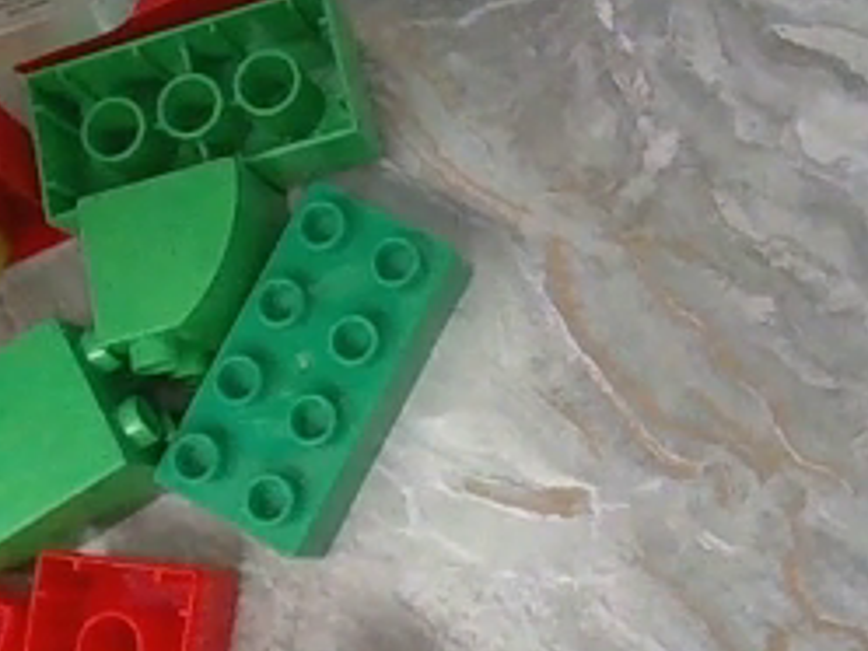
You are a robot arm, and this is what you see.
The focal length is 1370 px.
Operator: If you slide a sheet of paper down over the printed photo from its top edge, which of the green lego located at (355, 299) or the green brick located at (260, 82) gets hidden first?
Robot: The green brick.
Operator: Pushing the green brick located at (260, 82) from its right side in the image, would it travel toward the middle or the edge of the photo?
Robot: The edge.
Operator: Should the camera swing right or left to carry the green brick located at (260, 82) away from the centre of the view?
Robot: Right.
